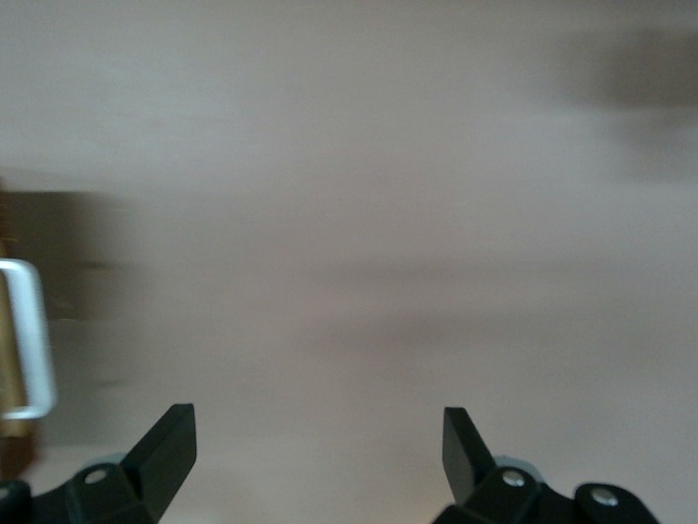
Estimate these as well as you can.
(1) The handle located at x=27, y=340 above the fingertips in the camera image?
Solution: yes
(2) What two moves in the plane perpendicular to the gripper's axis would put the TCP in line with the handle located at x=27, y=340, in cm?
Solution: left 32.6; down 5.2
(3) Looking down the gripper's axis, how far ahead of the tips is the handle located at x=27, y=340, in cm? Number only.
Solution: 27.3
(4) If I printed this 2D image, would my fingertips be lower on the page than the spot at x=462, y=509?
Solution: no
